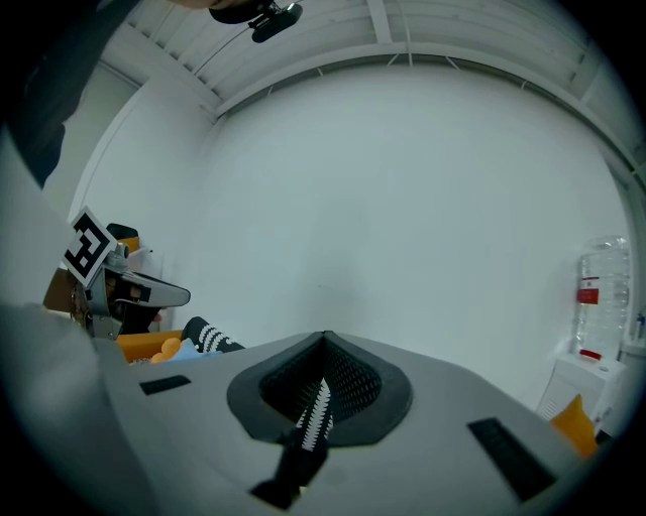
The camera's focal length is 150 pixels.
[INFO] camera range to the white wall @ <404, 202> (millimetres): 494
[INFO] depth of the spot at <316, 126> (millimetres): 736
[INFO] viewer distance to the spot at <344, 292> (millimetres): 512
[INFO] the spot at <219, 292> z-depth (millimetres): 736
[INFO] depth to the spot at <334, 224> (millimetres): 572
